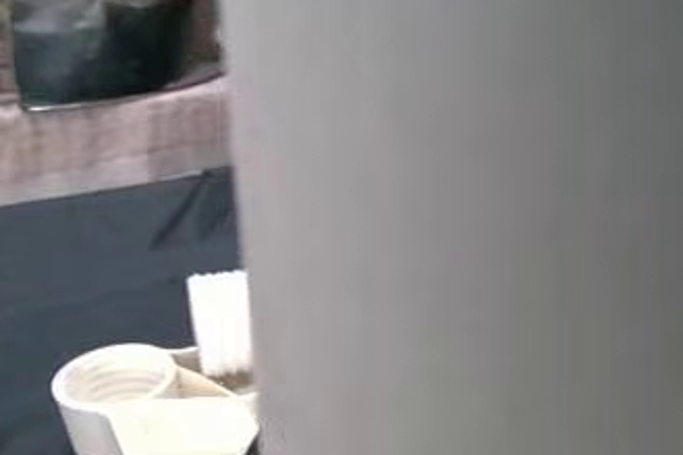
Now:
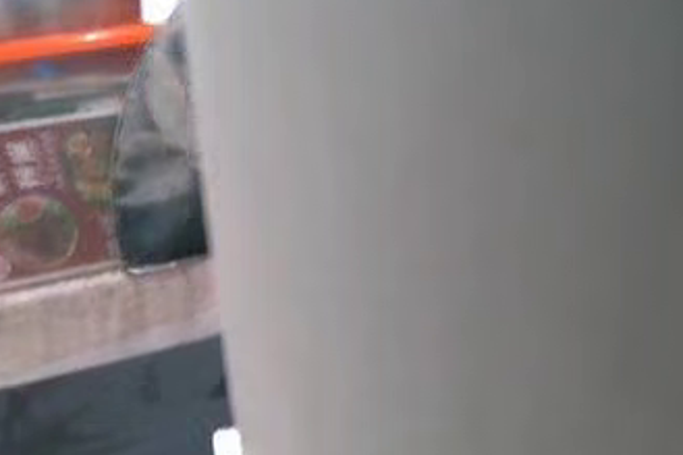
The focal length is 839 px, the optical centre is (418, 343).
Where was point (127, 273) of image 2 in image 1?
[24, 109]
